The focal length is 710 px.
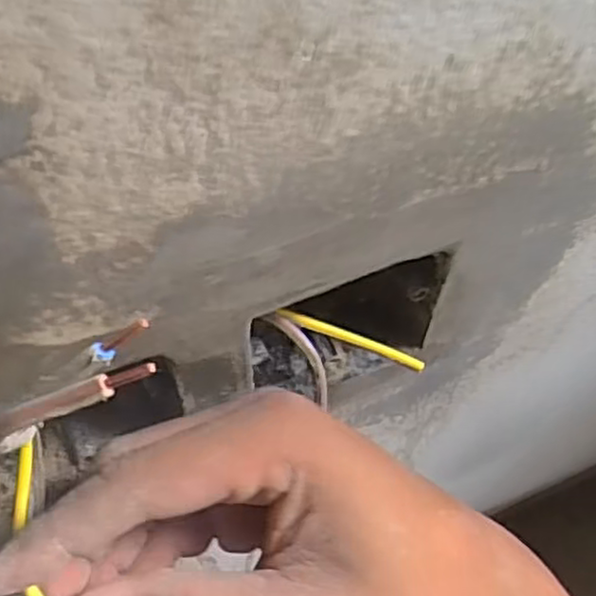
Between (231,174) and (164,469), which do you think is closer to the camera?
(231,174)

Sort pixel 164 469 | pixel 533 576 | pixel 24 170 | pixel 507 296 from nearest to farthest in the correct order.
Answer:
pixel 24 170 → pixel 164 469 → pixel 533 576 → pixel 507 296

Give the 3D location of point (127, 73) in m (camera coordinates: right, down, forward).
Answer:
(-0.027, -0.036, 0.119)

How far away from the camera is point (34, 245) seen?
14.0 centimetres

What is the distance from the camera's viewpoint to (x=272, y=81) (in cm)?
13.5

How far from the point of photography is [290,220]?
0.170 meters

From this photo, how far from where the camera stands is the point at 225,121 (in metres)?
0.137

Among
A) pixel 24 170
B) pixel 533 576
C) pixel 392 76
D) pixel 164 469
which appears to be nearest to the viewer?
pixel 24 170

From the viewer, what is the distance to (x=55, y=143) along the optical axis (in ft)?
0.406

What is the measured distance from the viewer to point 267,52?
0.423 ft

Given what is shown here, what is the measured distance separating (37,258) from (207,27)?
56mm

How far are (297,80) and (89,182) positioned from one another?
43mm

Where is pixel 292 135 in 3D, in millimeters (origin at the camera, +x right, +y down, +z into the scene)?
(-1, -32, 148)

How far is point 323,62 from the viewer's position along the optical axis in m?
0.136

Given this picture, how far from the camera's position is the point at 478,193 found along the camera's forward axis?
7.80 inches

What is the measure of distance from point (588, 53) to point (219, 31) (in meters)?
0.094

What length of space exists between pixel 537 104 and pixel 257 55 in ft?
0.264

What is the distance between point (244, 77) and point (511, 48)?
2.41 inches

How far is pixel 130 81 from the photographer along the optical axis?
0.121 metres

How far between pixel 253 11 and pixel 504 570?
16.6cm

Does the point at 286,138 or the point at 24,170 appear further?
the point at 286,138

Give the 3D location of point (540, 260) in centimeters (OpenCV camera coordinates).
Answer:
(8.6, -1.3, 25.4)
